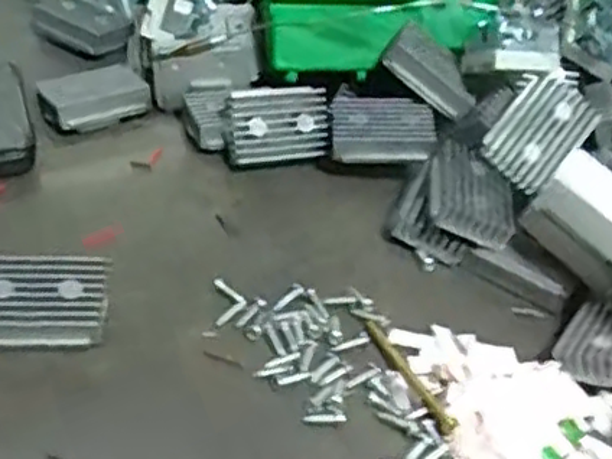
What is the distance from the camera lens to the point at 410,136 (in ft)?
1.246

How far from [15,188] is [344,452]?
0.587 feet

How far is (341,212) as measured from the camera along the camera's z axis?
1.230ft

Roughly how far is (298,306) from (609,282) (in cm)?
12.6

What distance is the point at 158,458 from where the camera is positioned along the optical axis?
271 millimetres

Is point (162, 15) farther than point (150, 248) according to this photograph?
Yes

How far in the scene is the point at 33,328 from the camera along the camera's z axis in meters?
0.295

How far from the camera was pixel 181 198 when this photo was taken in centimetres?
37.1

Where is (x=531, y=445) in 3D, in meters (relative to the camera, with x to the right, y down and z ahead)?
(0.076, 0.073, 0.286)

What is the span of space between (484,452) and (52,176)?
20.6cm

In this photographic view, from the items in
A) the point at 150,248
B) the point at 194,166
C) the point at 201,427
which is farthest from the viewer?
the point at 194,166

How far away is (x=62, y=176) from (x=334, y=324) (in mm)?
132

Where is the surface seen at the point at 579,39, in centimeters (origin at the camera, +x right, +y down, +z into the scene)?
(12.6, -8.8, 39.0)

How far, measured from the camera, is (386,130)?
14.89 inches

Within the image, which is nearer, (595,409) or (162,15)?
(595,409)

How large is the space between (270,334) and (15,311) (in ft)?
0.292

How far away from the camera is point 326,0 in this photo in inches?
15.88

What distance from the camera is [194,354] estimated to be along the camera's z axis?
0.306m

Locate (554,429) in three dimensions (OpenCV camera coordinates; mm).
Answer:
(86, 69, 293)

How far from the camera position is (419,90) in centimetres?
38.8

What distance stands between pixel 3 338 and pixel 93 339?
2.9cm

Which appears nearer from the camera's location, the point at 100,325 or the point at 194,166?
the point at 100,325

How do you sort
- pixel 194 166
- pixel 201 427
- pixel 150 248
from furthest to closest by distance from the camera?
pixel 194 166, pixel 150 248, pixel 201 427
